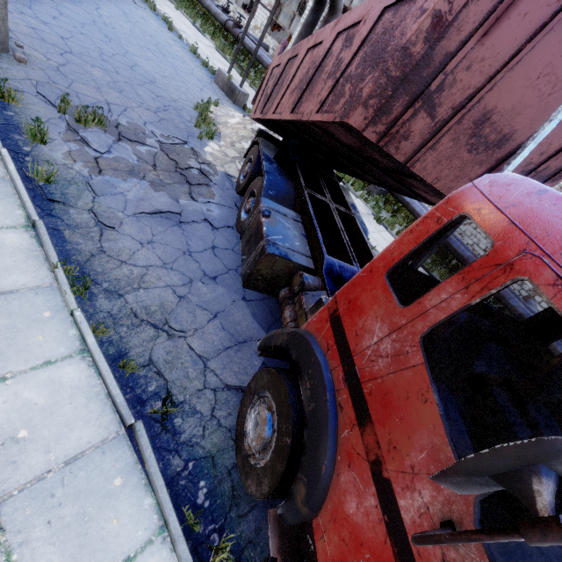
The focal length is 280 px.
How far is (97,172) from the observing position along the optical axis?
5.12 metres

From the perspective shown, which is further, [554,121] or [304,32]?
[304,32]

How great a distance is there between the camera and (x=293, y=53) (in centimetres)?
561

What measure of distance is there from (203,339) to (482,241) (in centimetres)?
1741

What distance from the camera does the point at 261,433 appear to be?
2.93m

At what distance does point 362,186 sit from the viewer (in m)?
14.1

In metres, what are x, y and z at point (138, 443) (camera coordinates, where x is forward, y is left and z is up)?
(2.93, 1.49, -1.70)

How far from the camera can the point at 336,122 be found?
3.27 meters

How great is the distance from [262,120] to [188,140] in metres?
2.24

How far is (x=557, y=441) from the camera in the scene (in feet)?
2.61

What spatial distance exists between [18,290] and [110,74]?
24.7 feet

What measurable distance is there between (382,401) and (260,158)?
6031 millimetres

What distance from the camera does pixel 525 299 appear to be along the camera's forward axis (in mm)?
14586

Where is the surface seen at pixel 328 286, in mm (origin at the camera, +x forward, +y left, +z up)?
(3896, -664, -79)

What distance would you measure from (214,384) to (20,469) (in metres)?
1.95

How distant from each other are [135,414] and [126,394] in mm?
245

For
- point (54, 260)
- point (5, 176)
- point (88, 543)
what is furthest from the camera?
point (5, 176)

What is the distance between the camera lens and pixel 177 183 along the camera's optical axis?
626cm

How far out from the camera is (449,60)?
2.66 metres

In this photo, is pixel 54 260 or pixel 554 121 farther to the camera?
pixel 54 260

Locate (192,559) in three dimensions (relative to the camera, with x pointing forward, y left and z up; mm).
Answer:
(2639, 829, -2618)

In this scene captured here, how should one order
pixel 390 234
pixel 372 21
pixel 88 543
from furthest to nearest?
pixel 390 234 > pixel 372 21 > pixel 88 543
